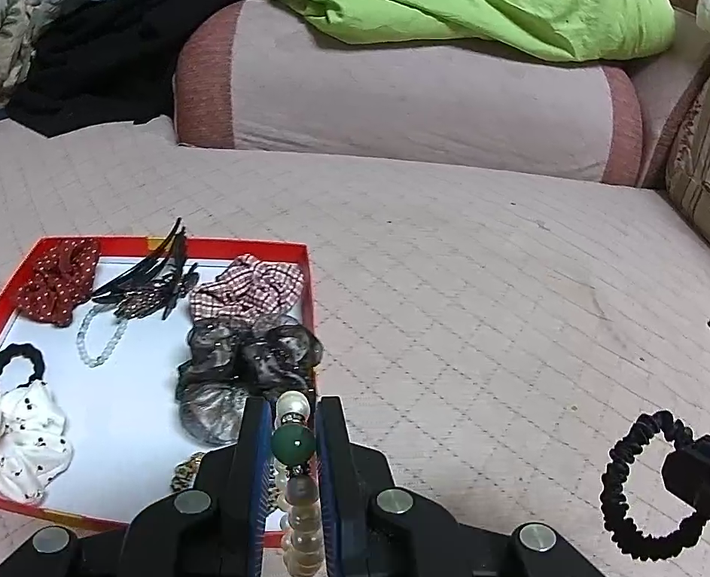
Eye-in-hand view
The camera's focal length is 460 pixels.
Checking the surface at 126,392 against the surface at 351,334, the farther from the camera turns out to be the surface at 351,334.
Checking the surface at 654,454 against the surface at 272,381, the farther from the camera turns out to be the surface at 654,454.
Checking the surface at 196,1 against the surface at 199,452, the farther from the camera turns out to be the surface at 196,1.
